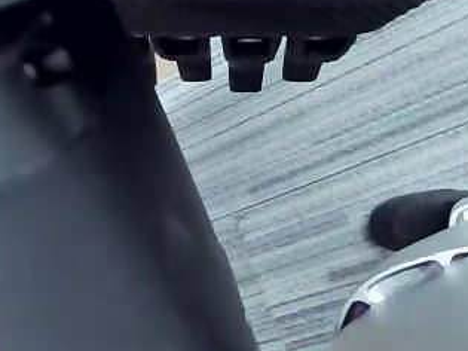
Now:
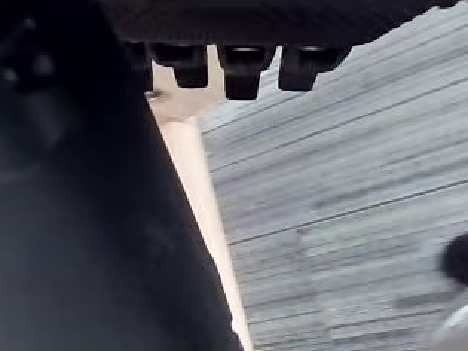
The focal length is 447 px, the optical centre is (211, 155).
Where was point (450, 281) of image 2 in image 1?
[378, 250]
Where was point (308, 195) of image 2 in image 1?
[243, 181]
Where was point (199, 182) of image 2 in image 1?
hidden
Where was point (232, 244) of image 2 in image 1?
hidden
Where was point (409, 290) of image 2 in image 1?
[340, 263]
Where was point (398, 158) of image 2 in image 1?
[323, 138]
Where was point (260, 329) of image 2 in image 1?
hidden
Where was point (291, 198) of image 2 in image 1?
[227, 185]
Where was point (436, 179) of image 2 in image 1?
[357, 155]
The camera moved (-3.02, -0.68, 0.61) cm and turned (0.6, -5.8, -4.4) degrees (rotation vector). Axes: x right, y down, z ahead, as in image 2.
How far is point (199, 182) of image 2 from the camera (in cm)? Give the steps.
Match in image 1: hidden, so can't triangulate
Depth ≈ 69.9 cm
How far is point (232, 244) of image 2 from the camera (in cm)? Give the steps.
Match in image 1: hidden, so can't triangulate
Depth ≈ 69.0 cm
